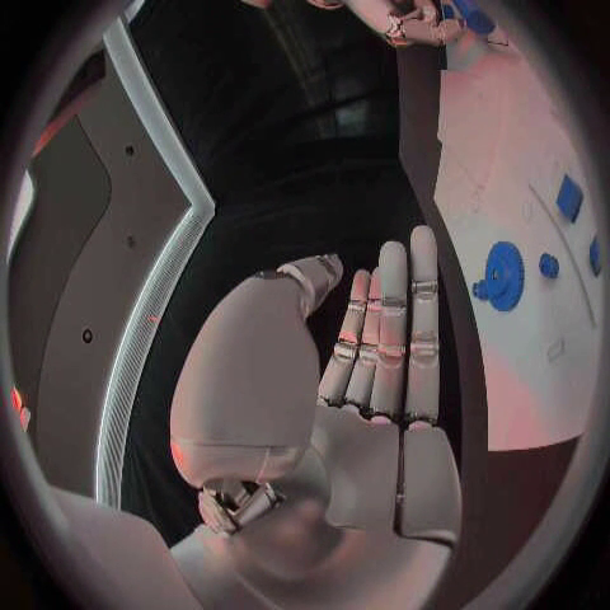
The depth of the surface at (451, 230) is twenty-four centimetres.
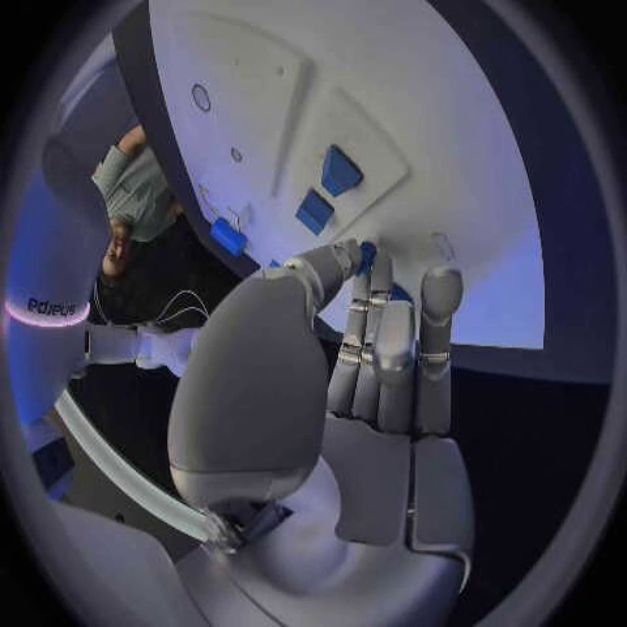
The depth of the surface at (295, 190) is thirteen centimetres.
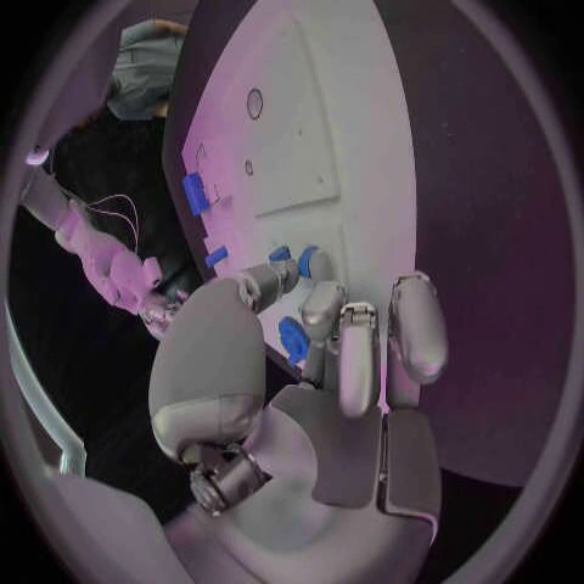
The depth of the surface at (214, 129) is sixteen centimetres.
